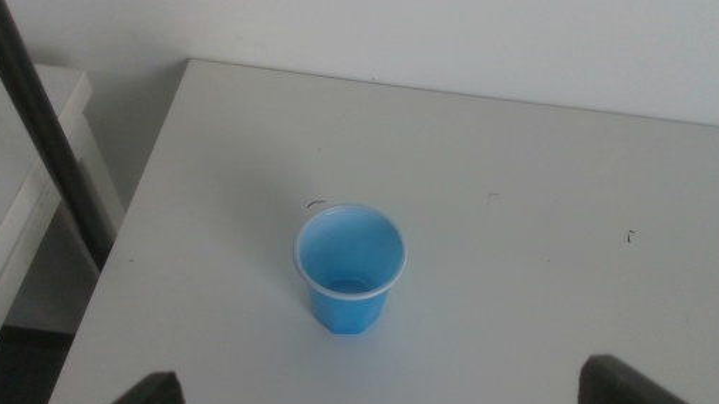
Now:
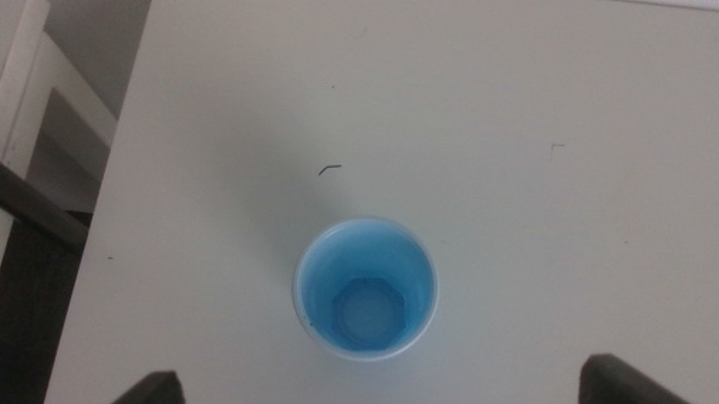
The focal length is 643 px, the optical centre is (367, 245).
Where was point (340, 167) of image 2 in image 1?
[324, 202]
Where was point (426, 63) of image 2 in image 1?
[392, 137]
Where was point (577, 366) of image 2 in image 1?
[518, 349]
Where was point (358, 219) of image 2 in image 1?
[346, 205]
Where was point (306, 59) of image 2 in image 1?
[298, 130]
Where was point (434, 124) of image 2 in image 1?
[398, 177]
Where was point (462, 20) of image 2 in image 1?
[418, 110]
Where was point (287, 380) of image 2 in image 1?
[279, 358]
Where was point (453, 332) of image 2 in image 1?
[417, 323]
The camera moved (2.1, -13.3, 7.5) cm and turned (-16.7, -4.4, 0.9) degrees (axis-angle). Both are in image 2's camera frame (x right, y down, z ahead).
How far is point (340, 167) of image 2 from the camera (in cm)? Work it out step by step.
Match in image 1: (324, 202)
Lens distortion: small
Without the rotation = (324, 202) rotated by (16.7, 4.4, -0.9) degrees = (370, 5)
Disparity in y = 5 - 167 = -162 px
Pixels from centre = 5 - 245 = -240 px
Depth = (focal length · move down - pixels from centre · move ahead) / disparity = (643 · (-13.3) - (-240) · 7.5) / (-162) = (-8551.9 - (-1800)) / (-162) = -6751.9 / (-162) = 41.7 cm
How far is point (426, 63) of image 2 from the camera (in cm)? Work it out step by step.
Match in image 1: (392, 137)
Lens distortion: small
Without the rotation = (392, 137) rotated by (16.7, 4.4, -0.9) degrees = (444, -74)
Disparity in y = -74 - 63 = -137 px
Pixels from centre = -74 - 245 = -319 px
Depth = (focal length · move down - pixels from centre · move ahead) / disparity = (643 · (-13.3) - (-319) · 7.5) / (-137) = (-8551.9 - (-2392.5)) / (-137) = -6159.4 / (-137) = 45.0 cm
